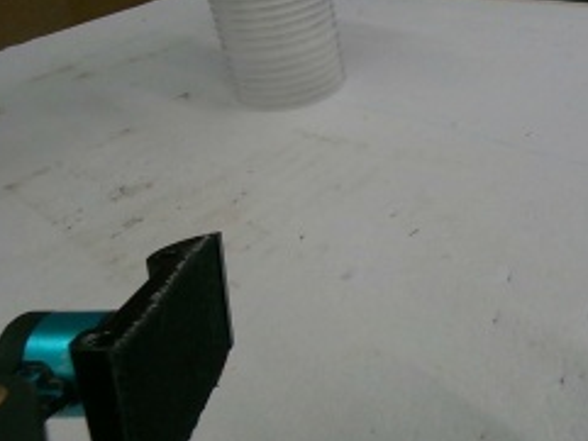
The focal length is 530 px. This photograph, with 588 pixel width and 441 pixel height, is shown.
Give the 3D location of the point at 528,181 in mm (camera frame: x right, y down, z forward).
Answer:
(97, -16, 210)

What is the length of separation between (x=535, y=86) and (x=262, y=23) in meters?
0.152

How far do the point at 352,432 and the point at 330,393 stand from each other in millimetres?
15

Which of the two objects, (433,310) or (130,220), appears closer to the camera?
(433,310)

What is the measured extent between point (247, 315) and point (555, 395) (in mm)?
101

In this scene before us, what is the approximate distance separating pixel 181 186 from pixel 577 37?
0.852 ft

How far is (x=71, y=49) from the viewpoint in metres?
0.515

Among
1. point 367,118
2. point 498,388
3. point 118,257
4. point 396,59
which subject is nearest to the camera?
point 498,388

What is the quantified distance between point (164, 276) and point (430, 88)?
25.2cm

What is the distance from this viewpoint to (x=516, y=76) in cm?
29.2

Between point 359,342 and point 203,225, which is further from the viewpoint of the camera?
point 203,225

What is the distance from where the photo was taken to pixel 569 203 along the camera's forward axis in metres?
0.193

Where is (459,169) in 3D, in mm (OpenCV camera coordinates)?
(73, -23, 227)

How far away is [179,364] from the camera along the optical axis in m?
0.082

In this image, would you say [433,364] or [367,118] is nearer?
[433,364]

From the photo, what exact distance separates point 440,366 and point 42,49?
514 mm

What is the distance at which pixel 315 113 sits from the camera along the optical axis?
0.303 meters

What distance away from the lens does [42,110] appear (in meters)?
0.394

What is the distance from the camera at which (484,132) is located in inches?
9.78

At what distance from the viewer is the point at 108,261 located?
0.229 metres

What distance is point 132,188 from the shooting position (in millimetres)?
275

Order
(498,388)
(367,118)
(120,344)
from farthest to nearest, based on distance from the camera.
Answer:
(367,118)
(498,388)
(120,344)

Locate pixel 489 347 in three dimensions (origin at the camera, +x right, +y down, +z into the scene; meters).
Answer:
(0.058, 0.038, 0.150)
